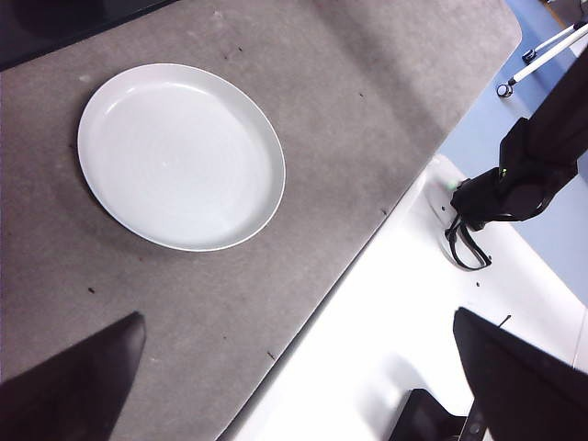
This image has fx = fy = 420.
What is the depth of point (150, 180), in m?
0.371
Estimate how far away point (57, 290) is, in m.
0.313
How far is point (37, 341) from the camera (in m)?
0.297
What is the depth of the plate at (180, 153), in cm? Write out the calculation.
Physical size ≈ 18.8 cm
Edge pixels: (84, 109), (278, 205)
Size in the image = √((278 − 84)² + (205 − 109)²) = 216 px
Distance from the camera = focal length × physical size / size in the image = 420 × 18.8 / 216 = 36.6 cm
